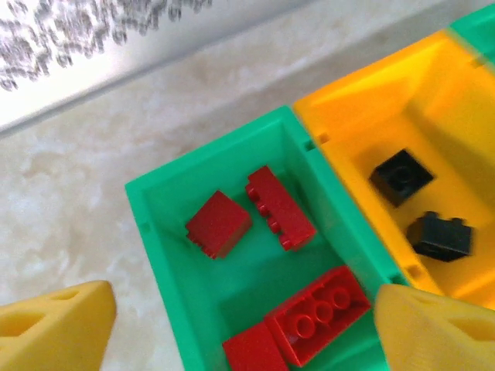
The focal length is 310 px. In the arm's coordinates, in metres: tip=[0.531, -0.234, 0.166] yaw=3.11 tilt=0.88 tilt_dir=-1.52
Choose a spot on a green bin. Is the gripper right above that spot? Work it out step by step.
Green bin: at (247, 282)
Going straight down, the gripper lands at: (264, 312)
Error right in the image ~ -0.013 m
Error up in the image ~ 0.022 m
Image right, in the arm's axes = (cos(yaw), sin(yaw)) = (cos(3.11), sin(3.11)) = (-1.000, 0.032)
Image up, in the arm's axes = (-sin(yaw), cos(yaw)) = (-0.032, -1.000)
Move = error right * image right + error up * image up = -0.013 * (-1.000, 0.032) + 0.022 * (-0.032, -1.000) = (0.012, -0.022) m
New position = tip + move = (0.531, -0.234) + (0.012, -0.022) = (0.543, -0.256) m
Distance to move = sqrt(0.012**2 + (-0.022)**2) = 0.025 m
Lined up (within 0.02 m)? 0.025 >= 0.02, so no
